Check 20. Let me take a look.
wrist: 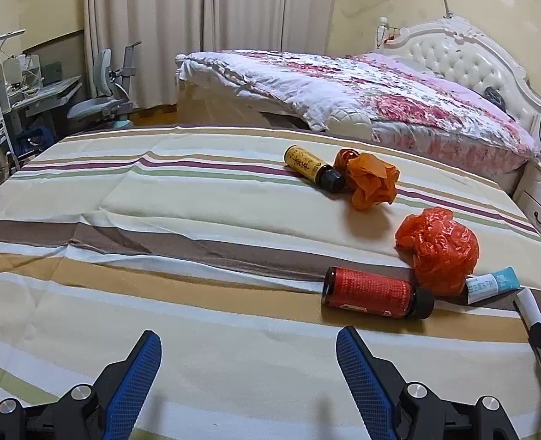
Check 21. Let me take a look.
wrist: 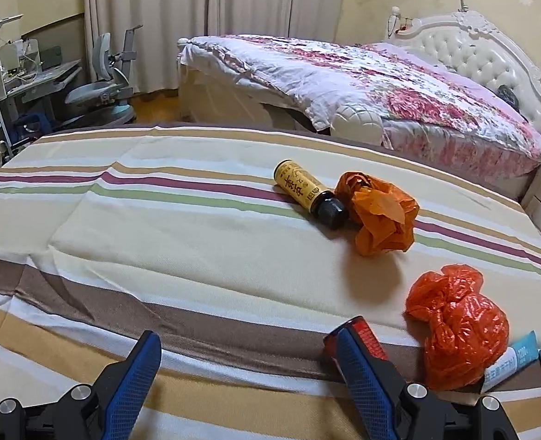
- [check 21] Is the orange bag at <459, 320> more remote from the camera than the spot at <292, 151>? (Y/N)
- N
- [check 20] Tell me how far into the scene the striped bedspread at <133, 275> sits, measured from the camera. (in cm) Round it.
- ~17 centimeters
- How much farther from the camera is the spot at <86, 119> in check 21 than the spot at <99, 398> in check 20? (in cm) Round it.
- 172 centimeters
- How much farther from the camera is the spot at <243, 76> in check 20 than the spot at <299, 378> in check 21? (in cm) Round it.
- 73 centimeters
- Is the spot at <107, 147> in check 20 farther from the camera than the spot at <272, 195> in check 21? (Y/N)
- Y
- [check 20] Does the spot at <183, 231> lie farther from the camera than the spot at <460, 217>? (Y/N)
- N
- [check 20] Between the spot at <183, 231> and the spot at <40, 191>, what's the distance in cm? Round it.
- ~21 centimeters
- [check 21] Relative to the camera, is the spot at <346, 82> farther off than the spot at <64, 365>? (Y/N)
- Y
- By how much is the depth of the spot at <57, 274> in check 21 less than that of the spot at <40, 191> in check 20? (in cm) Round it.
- 10 centimeters
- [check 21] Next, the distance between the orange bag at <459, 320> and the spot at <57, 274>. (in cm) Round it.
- ~24 centimeters
